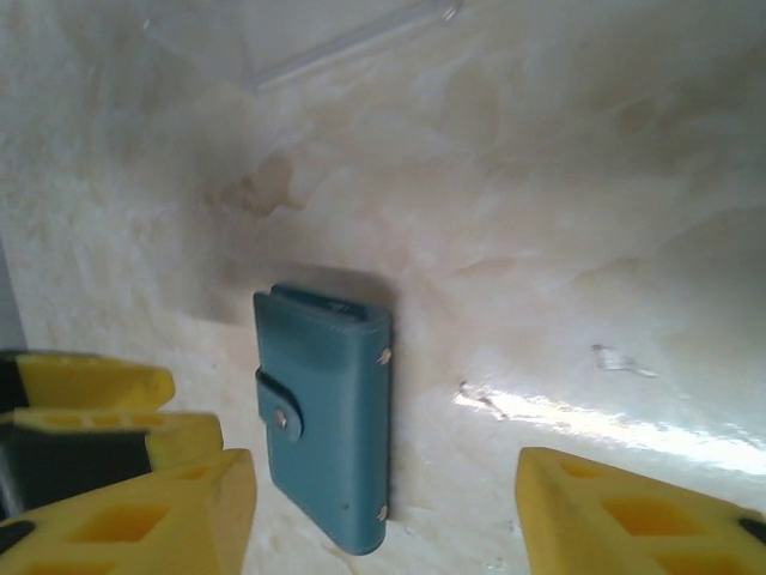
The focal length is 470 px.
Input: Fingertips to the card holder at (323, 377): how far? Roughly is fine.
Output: 10 centimeters
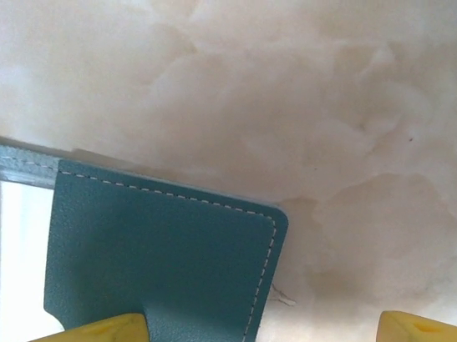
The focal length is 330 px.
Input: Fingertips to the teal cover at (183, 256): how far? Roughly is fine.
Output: 3 centimeters
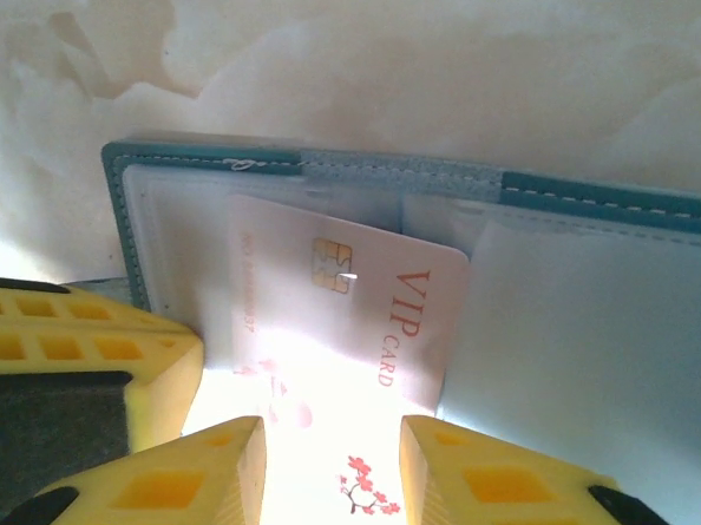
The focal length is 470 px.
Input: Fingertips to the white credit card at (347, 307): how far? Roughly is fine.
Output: 3 centimeters
